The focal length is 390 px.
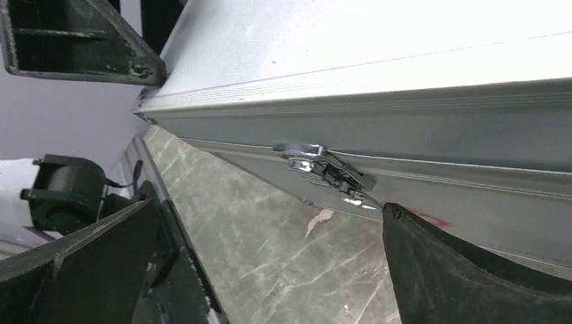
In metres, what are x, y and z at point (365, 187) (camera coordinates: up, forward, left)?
(-0.011, 0.170, -0.035)

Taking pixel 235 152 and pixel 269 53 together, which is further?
pixel 235 152

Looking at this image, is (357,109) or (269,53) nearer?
(357,109)

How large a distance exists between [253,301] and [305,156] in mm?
212

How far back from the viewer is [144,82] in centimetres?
20.4

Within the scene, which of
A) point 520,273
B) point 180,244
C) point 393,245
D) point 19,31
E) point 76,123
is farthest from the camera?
point 76,123

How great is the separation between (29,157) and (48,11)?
1.910 ft

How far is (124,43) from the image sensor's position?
201mm

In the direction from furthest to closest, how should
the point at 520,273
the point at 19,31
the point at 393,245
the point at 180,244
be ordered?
the point at 180,244, the point at 19,31, the point at 393,245, the point at 520,273

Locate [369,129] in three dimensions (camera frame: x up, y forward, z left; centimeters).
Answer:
(0.9, 11.3, -2.4)

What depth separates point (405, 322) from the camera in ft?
0.400

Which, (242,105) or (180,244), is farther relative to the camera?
(180,244)

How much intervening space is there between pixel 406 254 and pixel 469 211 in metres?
0.045

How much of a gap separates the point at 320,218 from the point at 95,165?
303 mm

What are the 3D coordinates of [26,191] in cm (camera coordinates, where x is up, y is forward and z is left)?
(-3.2, 40.3, 27.6)

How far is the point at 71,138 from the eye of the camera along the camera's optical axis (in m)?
0.701

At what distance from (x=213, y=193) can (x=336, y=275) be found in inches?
8.52

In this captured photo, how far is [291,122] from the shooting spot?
0.134 m

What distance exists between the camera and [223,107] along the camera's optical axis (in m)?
0.146

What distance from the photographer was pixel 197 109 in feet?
0.534

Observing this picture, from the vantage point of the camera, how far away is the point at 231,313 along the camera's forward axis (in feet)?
1.101

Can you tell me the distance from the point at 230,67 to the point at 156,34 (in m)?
0.158

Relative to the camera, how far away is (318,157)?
147 millimetres
